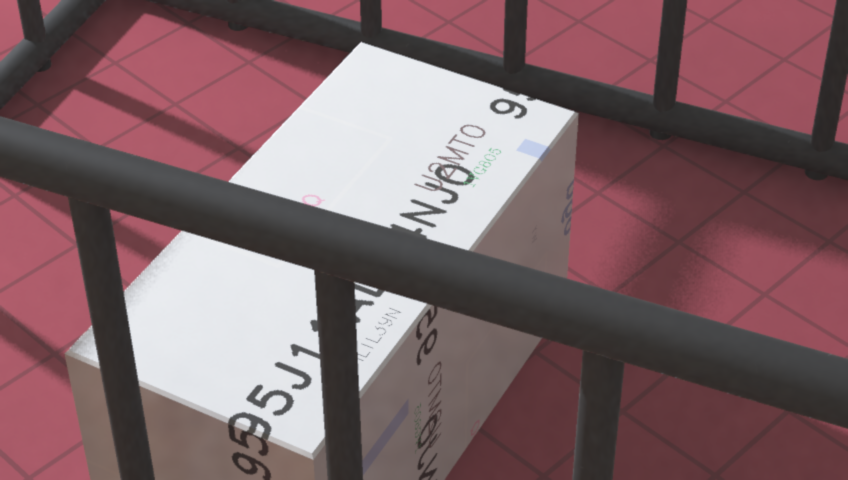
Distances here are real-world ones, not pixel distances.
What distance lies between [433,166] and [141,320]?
8.4cm

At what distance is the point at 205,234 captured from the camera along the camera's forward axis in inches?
12.16

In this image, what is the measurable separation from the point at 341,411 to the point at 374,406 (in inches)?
2.48

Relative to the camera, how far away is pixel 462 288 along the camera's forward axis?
292 millimetres

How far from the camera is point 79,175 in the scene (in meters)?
0.314

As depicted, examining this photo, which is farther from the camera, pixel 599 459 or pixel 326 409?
pixel 326 409

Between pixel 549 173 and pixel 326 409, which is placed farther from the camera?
pixel 549 173

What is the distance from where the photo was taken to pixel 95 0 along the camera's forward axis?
59.5 centimetres

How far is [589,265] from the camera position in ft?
1.681

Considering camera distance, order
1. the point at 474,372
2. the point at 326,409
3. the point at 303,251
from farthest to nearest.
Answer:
the point at 474,372 → the point at 326,409 → the point at 303,251

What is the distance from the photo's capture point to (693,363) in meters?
0.281

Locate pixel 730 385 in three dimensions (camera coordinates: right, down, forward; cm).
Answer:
(4.8, 2.3, 28.0)

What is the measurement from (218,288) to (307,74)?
0.607ft

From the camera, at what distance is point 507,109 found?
1.488 feet

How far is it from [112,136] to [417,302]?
0.614ft

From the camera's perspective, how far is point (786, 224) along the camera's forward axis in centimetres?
52.5

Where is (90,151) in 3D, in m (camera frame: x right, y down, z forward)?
(-0.059, -0.016, 0.315)
